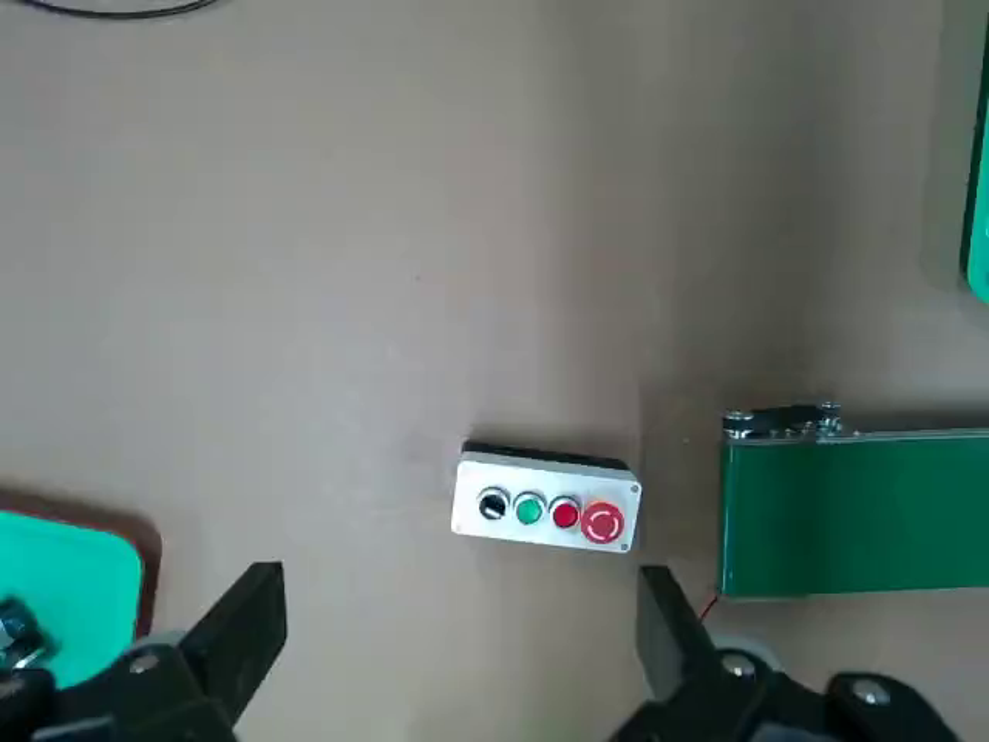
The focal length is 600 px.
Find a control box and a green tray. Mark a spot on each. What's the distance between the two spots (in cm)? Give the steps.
Control box: at (527, 495), depth ≈ 54.6 cm
Green tray: at (78, 575), depth ≈ 61.6 cm
Difference across the image ≈ 47.3 cm
Depth difference = 61.6 − 54.6 = 7.0 cm
Distance = √(difference across the image² + depth difference²) = √(47.3² + 7.0²) = 47.8 cm
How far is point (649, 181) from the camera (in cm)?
56.8
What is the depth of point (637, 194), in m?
0.570
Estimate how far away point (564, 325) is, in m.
0.592
